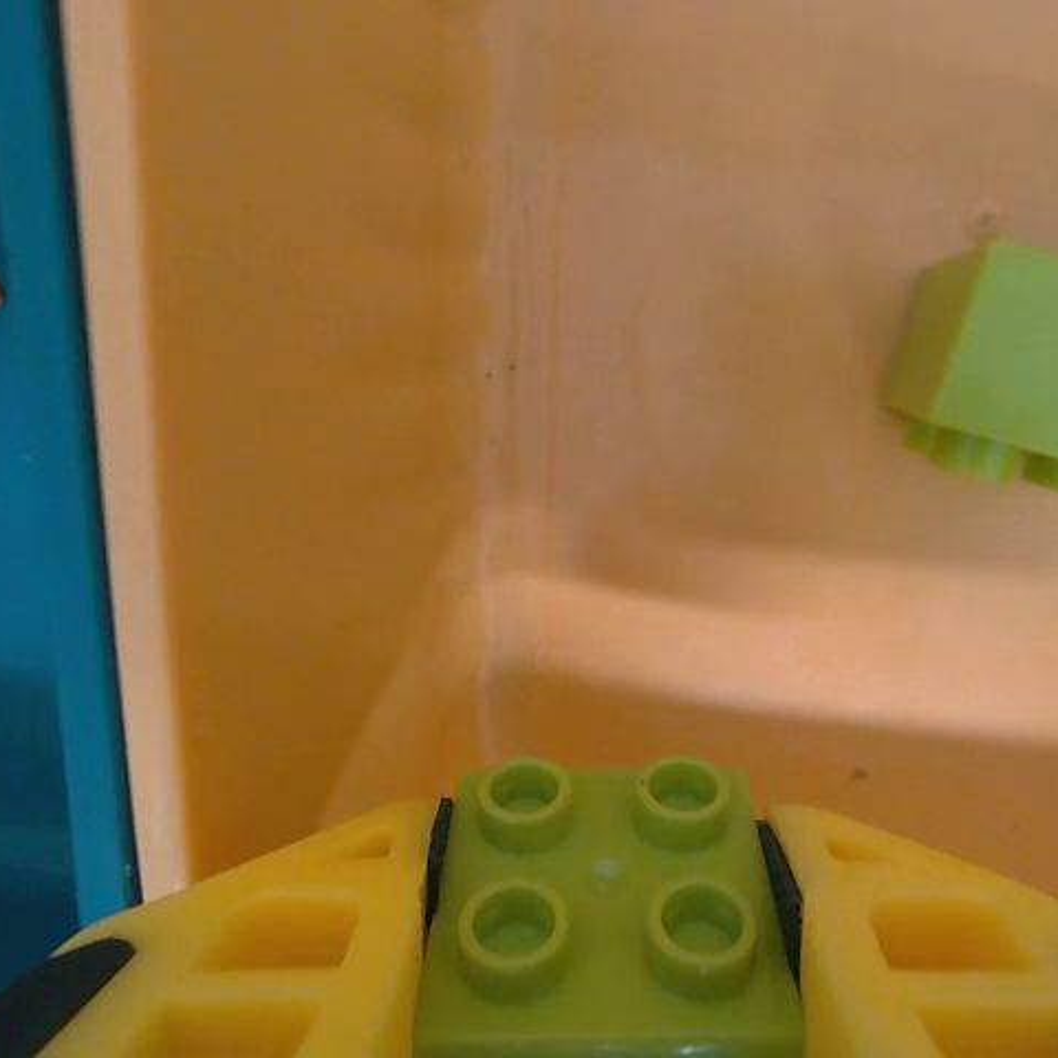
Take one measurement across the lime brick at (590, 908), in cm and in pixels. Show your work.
True size ~ 2.7 cm
Opposite edges: (439, 908), (772, 908)
Apparent size = 772 - 439 = 333 px
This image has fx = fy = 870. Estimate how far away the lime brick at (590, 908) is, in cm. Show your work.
Depth = focal length * true size / apparent size = 870 * 2.7 / 333 = 7.1 cm
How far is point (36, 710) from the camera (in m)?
0.156
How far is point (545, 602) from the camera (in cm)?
13.4
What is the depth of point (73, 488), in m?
0.072
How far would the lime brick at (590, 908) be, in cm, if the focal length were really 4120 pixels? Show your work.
Depth = focal length * true size / apparent size = 4120 * 2.7 / 333 = 33.4 cm
